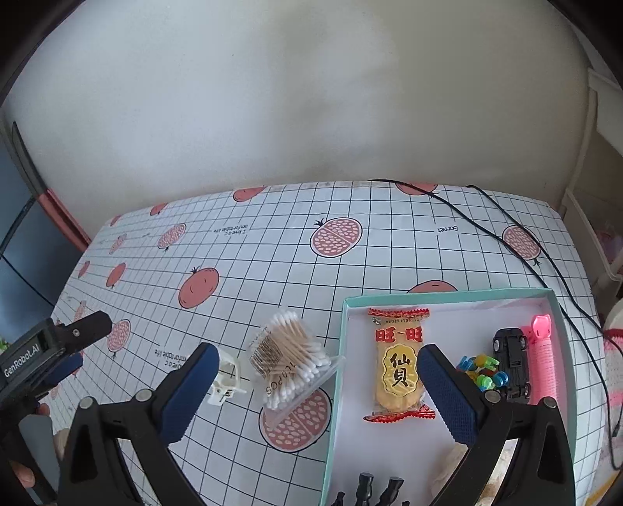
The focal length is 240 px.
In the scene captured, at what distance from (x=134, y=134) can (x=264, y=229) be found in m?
0.521

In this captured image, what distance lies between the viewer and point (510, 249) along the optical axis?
0.225 m

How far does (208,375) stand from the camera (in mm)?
88

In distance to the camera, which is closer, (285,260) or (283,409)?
(283,409)

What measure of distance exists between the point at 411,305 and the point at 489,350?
3.61 inches

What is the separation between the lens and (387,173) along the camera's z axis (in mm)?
412

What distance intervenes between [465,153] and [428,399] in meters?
0.396

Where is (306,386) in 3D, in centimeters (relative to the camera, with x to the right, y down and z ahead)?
(-0.7, 8.8, 17.5)

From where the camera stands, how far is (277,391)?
179mm

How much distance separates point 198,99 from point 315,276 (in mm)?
431

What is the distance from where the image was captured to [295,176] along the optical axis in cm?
47.1

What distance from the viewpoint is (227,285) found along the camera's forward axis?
29.6 cm

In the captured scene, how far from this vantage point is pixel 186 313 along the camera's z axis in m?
0.284

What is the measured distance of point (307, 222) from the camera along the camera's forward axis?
12.99 inches

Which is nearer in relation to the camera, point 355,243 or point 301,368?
point 301,368

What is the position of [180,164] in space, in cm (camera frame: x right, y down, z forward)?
(-34.1, -28.0, 49.3)

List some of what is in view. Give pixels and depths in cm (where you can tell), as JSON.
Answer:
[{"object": "teal-rimmed box", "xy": [338, 374], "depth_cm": 17.4}, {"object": "white shelf", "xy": [600, 218]}, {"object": "yellow rice-cracker packet", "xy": [397, 367], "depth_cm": 16.8}, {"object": "pink comb", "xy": [543, 356]}, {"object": "white hair clip", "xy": [225, 380], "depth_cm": 22.0}, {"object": "pomegranate tablecloth", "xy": [272, 264], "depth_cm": 29.9}]

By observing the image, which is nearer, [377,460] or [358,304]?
[377,460]
